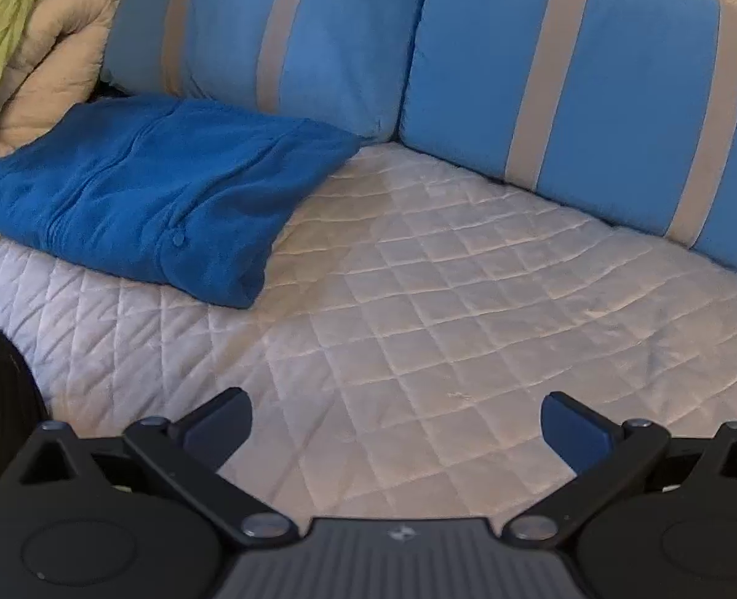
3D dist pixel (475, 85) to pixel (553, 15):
14.3 cm
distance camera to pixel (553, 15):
44.5 cm
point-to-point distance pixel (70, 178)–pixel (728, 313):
82.6 cm
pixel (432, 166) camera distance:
60.8 cm
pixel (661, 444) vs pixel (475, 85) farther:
pixel (475, 85)
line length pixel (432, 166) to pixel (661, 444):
57.6 cm
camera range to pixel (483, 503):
29.7 cm
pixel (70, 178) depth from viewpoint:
46.6 cm
